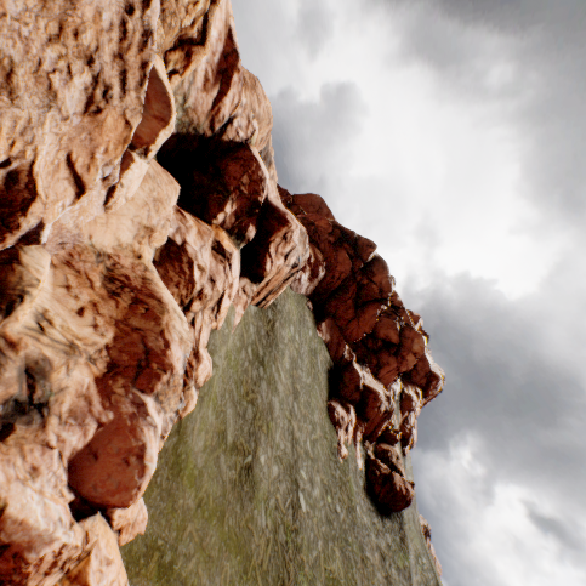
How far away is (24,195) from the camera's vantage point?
644 cm

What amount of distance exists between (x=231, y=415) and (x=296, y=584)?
12.7m

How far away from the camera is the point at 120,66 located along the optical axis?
23.4ft

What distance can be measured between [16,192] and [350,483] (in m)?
41.6

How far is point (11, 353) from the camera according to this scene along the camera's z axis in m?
7.62

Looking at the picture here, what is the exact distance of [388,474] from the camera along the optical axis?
47.6 m

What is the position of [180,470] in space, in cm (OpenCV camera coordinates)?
(-491, 766, 1639)

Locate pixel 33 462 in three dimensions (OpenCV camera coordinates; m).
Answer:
(-5.72, 3.73, 8.11)

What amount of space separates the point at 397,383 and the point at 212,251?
5222 cm

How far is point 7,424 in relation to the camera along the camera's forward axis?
7.81 meters

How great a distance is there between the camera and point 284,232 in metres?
24.2

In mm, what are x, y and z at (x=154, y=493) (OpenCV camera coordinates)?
(-5437, 7823, 14737)

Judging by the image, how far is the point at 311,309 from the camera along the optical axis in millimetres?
43247

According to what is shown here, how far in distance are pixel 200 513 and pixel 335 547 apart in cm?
2012

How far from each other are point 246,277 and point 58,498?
55.5 feet

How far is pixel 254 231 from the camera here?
22.7m

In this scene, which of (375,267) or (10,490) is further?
(375,267)

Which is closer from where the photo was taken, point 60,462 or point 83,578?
point 60,462

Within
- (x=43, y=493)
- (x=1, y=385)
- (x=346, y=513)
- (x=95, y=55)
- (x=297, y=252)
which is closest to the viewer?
(x=95, y=55)

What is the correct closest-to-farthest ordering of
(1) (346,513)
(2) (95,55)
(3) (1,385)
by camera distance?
1. (2) (95,55)
2. (3) (1,385)
3. (1) (346,513)

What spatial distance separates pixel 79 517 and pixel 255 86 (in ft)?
76.1

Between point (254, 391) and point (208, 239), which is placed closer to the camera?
point (208, 239)

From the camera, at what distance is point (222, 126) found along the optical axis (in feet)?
68.5
